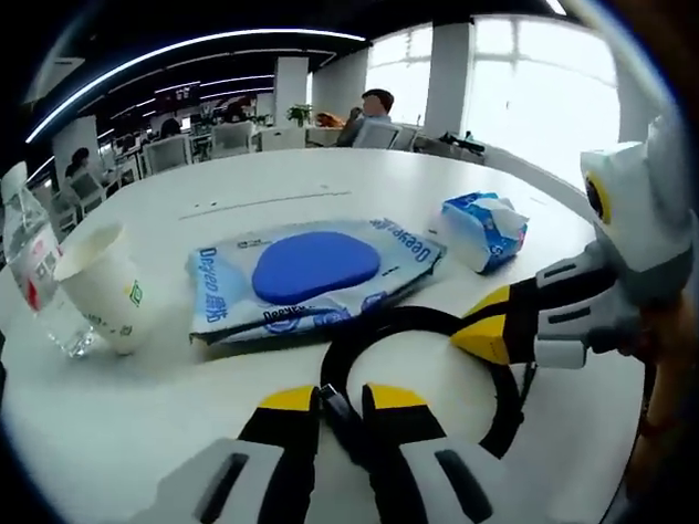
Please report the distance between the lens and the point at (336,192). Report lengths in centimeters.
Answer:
about 40.1 cm
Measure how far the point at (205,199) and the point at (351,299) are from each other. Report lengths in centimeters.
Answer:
about 36.1 cm
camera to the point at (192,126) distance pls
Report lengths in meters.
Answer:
about 2.432 m
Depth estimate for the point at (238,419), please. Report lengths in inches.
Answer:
about 3.9 in
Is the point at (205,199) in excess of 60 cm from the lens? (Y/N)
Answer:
N
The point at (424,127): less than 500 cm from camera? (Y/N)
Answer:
Y
